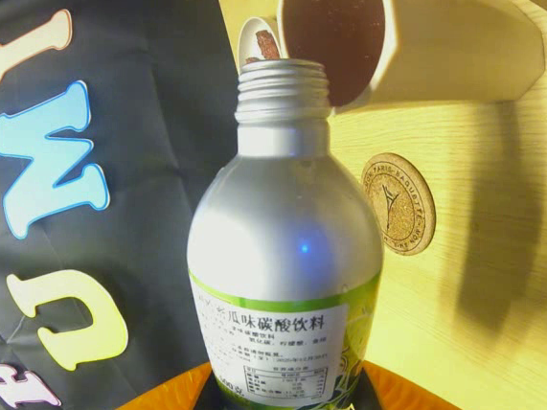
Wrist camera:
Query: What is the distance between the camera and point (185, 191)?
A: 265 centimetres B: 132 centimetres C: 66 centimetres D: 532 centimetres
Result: C: 66 centimetres
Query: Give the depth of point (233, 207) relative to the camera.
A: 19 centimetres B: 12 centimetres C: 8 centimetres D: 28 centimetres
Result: C: 8 centimetres
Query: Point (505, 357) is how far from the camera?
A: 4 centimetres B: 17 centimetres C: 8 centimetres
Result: B: 17 centimetres
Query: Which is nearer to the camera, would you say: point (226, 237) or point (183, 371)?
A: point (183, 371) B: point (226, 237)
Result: B: point (226, 237)
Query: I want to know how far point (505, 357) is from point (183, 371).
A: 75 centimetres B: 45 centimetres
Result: A: 75 centimetres
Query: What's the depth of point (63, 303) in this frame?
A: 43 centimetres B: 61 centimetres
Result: B: 61 centimetres
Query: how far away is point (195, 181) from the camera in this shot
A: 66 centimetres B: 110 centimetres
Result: A: 66 centimetres
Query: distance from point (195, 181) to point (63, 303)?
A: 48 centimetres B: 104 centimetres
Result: A: 48 centimetres
